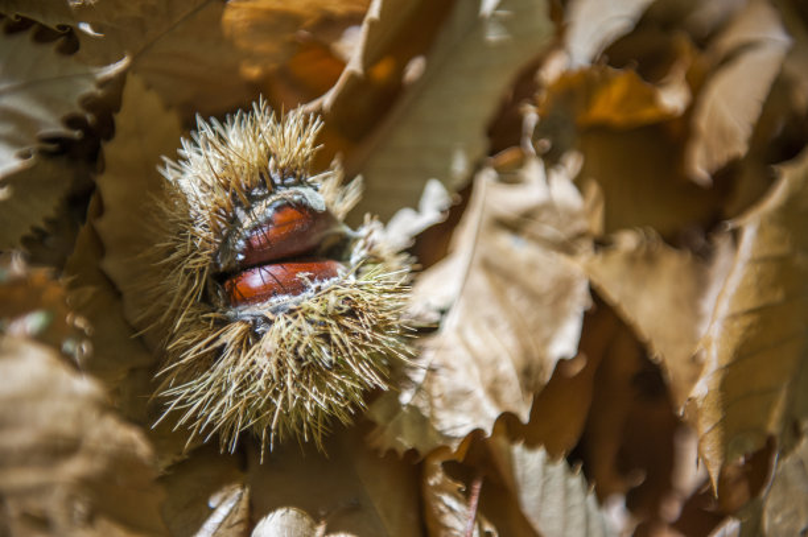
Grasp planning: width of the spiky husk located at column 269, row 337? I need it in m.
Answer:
Roughly 0.057 metres.
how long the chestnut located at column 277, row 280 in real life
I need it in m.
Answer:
Estimated 0.025 metres.
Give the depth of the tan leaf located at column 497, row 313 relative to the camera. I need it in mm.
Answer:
It's about 223 millimetres away.
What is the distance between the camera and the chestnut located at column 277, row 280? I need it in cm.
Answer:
Approximately 20.3 centimetres.
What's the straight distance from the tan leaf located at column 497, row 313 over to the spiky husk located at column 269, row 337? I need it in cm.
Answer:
I'd say 5.6 centimetres.
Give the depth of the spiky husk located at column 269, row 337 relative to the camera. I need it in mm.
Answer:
The spiky husk located at column 269, row 337 sits about 198 millimetres away.
